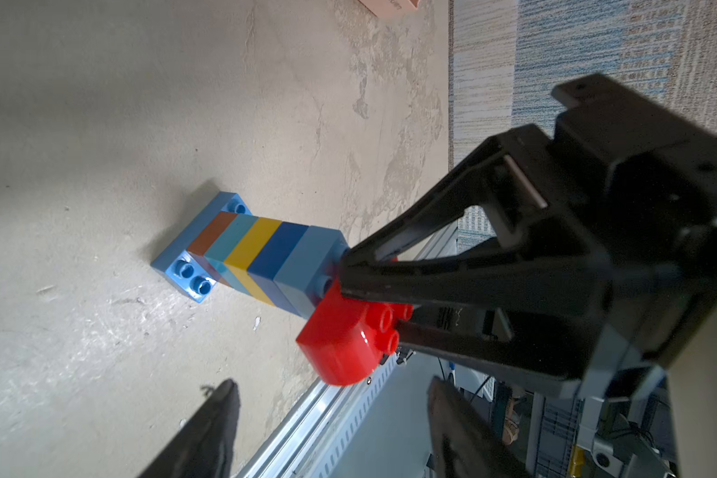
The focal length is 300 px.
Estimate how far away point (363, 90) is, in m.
0.342
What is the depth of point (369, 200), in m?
0.380
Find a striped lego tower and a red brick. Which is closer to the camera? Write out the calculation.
Striped lego tower: at (259, 257), depth ≈ 15.1 cm
Red brick: at (343, 341), depth ≈ 10.8 cm
Depths: 10.8 < 15.1
Answer: red brick
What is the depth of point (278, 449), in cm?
29.2
